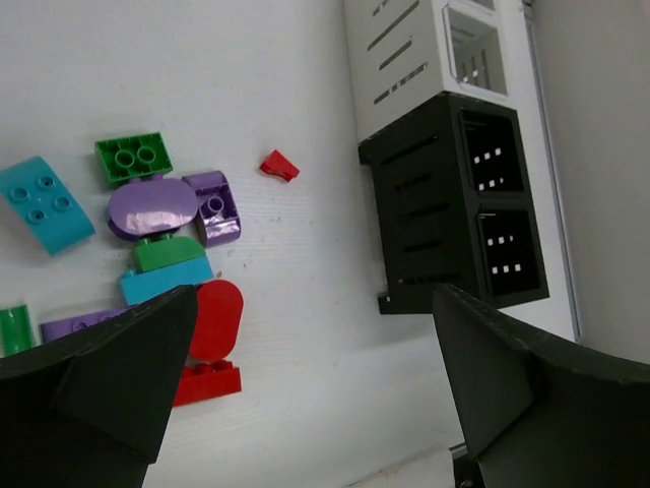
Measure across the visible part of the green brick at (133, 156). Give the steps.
Physical span ≈ 4.6 cm
Edges: (103, 165), (164, 148)
Apparent span = √((164 - 103)² + (165 - 148)²) = 63 px
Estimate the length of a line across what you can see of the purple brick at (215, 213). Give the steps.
Physical span ≈ 6.1 cm
Edges: (204, 172), (223, 243)
Apparent span = √((223 - 204)² + (243 - 172)²) = 73 px
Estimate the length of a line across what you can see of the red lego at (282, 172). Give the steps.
Physical span ≈ 3.2 cm
Edges: (267, 158), (291, 180)
Apparent span = √((291 - 267)² + (180 - 158)²) = 33 px
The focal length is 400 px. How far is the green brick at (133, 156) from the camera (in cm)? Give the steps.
Distance = focal length · physical span / apparent span = 400 · 4.6 / 63 = 29.2 cm
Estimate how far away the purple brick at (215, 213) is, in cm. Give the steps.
Distance = focal length · physical span / apparent span = 400 · 6.1 / 73 = 33.4 cm
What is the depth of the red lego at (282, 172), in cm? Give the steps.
Distance = focal length · physical span / apparent span = 400 · 3.2 / 33 = 38.8 cm
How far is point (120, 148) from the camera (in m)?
0.299
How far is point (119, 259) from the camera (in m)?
0.303
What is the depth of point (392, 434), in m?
0.414
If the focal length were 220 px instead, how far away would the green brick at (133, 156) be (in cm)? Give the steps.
Distance = focal length · physical span / apparent span = 220 · 4.6 / 63 = 16.1 cm
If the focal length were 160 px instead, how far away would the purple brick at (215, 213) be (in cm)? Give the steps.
Distance = focal length · physical span / apparent span = 160 · 6.1 / 73 = 13.4 cm
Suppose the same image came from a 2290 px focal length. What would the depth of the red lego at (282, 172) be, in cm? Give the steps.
Distance = focal length · physical span / apparent span = 2290 · 3.2 / 33 = 222.1 cm
